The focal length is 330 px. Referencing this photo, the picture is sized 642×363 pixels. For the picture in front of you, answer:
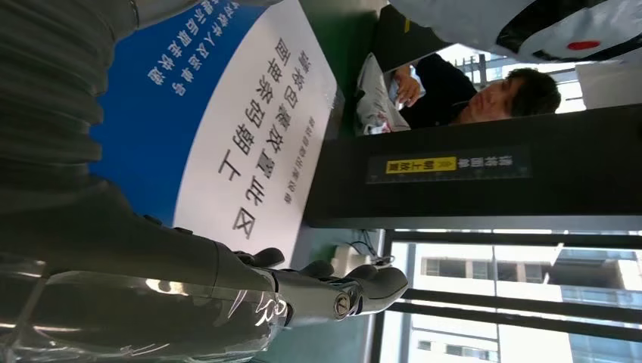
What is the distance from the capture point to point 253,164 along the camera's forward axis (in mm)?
411

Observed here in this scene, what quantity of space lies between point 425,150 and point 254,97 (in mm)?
259

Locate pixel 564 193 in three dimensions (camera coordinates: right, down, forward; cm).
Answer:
(28.9, 1.0, 38.2)

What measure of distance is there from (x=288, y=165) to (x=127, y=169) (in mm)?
245

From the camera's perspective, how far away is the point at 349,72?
803 millimetres

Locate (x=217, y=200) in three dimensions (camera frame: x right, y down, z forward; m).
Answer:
(-0.111, 0.016, 0.353)

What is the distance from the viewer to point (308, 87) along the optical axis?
0.554 metres

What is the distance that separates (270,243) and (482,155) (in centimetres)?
31.3

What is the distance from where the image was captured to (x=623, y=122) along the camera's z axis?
39.4 centimetres

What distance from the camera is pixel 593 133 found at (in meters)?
0.401

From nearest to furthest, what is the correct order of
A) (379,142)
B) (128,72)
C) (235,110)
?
(128,72) → (235,110) → (379,142)

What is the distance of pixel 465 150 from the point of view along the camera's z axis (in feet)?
1.513

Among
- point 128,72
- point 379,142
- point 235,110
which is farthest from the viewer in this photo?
point 379,142

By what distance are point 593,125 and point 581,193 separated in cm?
10.0

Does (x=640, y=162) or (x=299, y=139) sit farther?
(x=299, y=139)

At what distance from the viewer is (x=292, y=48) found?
0.513 meters

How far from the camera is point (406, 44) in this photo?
91.2 centimetres

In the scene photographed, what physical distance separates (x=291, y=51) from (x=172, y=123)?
270 mm

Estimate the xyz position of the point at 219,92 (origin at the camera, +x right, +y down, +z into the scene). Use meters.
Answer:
(-0.112, -0.104, 0.365)

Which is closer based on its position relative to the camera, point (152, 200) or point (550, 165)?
point (152, 200)

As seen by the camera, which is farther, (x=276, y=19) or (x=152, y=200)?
(x=276, y=19)

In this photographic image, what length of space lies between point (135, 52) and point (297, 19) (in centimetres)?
32.9

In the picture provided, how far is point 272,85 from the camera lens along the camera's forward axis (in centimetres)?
45.9
